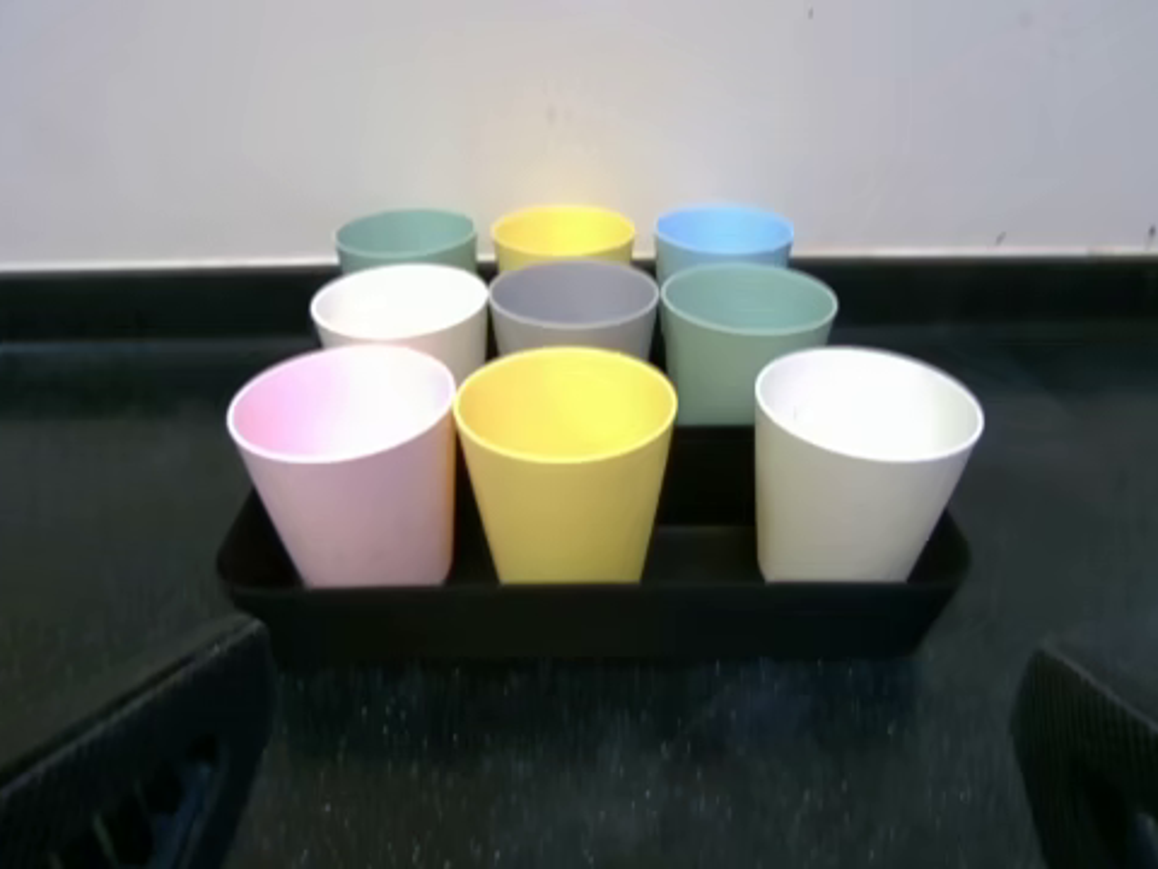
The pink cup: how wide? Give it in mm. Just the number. 63
